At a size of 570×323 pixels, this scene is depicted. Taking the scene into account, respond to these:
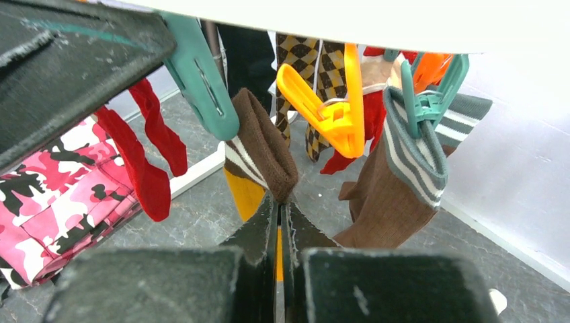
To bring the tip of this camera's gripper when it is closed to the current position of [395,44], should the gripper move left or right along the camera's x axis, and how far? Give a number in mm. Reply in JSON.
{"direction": "right", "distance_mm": 37}

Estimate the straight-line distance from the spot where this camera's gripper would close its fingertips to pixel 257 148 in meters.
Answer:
0.028

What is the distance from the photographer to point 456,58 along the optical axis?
147 millimetres

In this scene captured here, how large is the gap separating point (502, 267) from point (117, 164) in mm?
758

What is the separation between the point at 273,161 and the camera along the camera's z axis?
131 millimetres

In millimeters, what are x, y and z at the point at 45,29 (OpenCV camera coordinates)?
(-76, -43, 92)

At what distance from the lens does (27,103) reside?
0.313 feet

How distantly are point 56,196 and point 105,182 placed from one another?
3.45 inches

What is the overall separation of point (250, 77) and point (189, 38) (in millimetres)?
340

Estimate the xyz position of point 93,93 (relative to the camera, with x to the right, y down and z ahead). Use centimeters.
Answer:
(-6.6, -2.4, 10.0)

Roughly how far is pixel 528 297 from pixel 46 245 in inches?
32.36

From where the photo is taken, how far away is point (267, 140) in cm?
13.7

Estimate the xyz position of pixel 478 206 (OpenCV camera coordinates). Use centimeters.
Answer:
(37.7, 8.6, 55.7)

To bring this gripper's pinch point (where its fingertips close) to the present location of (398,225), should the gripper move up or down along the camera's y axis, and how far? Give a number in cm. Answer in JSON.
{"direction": "down", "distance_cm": 3.4}

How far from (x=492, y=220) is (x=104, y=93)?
2.155 feet

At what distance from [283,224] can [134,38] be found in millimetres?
82

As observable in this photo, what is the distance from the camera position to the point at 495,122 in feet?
1.485

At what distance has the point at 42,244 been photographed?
0.485m

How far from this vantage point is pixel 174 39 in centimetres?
10.5

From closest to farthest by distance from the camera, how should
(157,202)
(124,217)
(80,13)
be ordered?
(80,13) → (157,202) → (124,217)

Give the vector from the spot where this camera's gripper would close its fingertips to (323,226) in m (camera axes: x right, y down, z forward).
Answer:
(0.078, 0.106, 0.408)

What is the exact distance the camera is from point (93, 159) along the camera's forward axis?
0.592m

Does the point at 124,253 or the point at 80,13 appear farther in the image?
the point at 80,13

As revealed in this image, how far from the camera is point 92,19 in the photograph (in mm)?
96

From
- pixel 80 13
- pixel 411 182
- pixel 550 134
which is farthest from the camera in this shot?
pixel 550 134

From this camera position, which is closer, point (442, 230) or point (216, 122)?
point (216, 122)

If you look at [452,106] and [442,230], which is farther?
[442,230]
